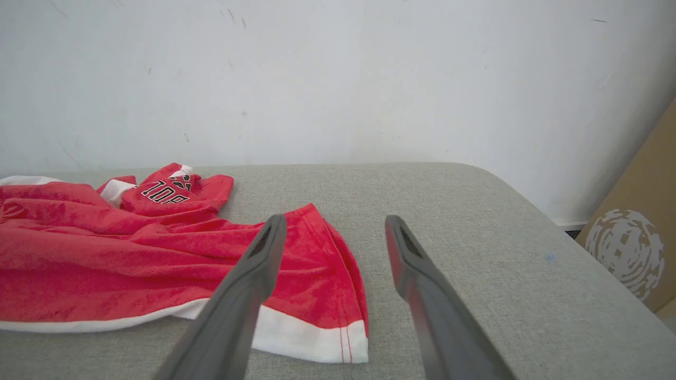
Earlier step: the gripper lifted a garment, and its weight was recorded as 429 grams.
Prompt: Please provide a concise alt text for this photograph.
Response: A red garment with white trim lies on a grey surface in front of a gripper's two fingers.

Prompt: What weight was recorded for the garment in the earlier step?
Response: 429 grams.

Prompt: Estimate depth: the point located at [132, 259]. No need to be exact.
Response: 189 millimeters

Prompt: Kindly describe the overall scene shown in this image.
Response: A crumpled piece of red clothing with white edging is spread over the left side of a grey surface with a rounded corner. Behind it stands a pale wall with scuff marks, and a brown cardboard panel bearing a white circular design is at the right. Two dark gripper fingers extend into view from the bottom.

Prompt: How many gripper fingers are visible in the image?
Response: Two fingers.

